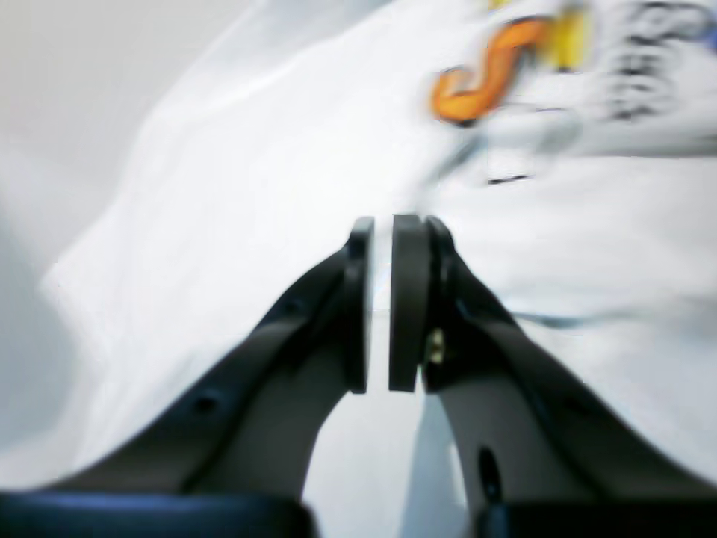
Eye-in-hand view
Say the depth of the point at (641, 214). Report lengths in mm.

Estimated at 177 millimeters.

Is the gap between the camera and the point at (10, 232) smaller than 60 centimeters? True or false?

true

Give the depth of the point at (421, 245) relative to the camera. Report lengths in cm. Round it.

The point at (421, 245) sits about 10 centimeters away.

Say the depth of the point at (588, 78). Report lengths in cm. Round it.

That's 20 centimeters.

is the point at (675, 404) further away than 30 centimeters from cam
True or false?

false

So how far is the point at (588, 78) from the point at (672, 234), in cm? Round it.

They're about 9 centimeters apart.

